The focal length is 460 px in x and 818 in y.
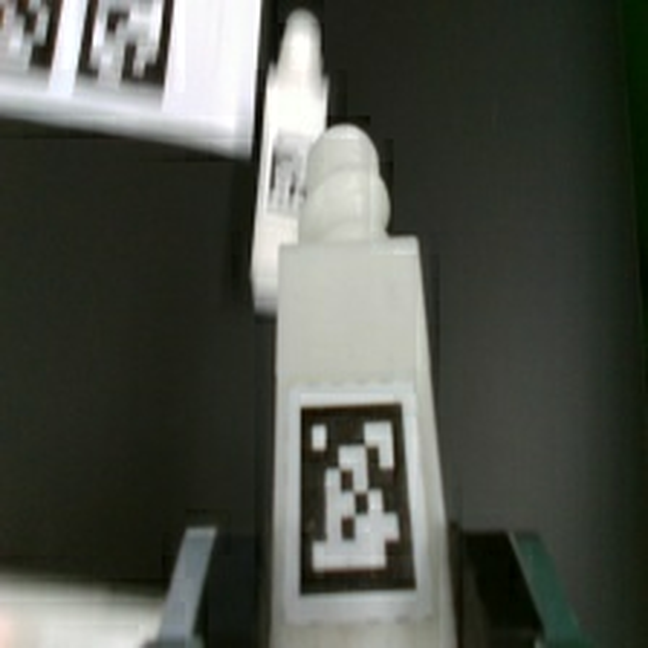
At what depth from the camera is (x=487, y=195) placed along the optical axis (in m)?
0.266

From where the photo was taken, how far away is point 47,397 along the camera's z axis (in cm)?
22.1

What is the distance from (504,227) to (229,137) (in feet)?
0.521

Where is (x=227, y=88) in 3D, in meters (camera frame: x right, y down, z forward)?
(-0.057, -0.073, 0.257)

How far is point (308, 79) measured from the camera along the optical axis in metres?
0.233

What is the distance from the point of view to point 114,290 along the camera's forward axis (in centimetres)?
23.3

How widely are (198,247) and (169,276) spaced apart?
1.7 cm

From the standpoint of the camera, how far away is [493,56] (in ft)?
0.924

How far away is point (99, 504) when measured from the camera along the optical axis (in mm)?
217

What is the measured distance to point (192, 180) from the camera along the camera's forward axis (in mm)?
247

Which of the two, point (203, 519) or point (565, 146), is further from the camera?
point (565, 146)

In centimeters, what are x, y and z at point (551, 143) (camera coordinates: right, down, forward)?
(13.4, -6.0, 27.6)

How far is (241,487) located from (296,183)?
0.088 metres

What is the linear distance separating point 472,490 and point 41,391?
0.709 feet

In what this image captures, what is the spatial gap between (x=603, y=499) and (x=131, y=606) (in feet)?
0.784

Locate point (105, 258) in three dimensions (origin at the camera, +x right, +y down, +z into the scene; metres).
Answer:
(-0.114, -0.017, 0.235)

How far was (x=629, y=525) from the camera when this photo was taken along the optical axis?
0.243 m

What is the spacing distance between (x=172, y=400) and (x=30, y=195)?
0.097 m

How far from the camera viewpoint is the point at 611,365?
0.843 ft
